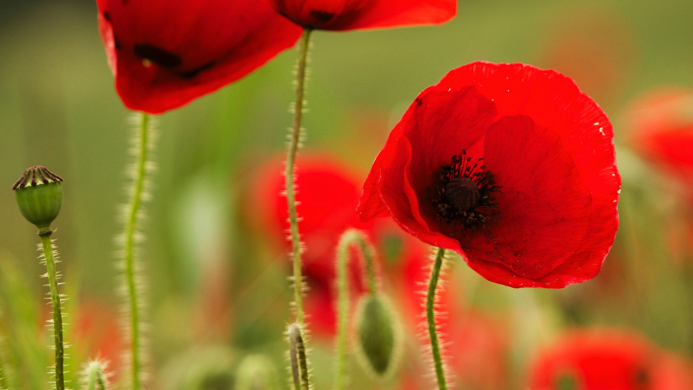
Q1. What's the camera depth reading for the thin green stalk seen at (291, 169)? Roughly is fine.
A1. 27 centimetres

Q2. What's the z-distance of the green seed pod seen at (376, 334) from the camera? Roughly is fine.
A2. 31 centimetres

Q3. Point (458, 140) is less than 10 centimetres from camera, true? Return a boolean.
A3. false

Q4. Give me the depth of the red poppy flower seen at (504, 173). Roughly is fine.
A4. 28 centimetres

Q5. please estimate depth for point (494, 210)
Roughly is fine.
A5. 28 centimetres

